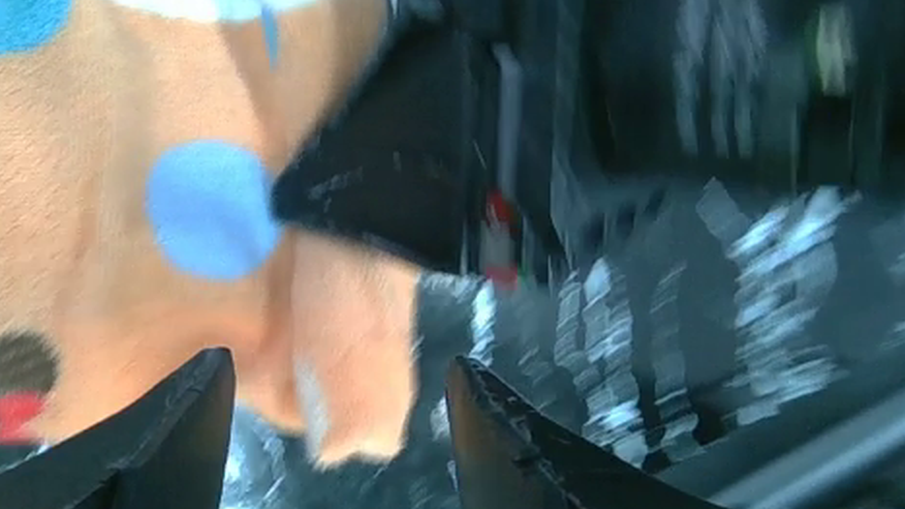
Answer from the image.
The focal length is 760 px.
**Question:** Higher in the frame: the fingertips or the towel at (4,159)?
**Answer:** the towel at (4,159)

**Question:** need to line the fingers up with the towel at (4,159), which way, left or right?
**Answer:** left

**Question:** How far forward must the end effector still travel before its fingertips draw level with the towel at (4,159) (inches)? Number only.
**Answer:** 2.9

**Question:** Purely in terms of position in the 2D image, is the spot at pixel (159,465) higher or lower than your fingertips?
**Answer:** lower

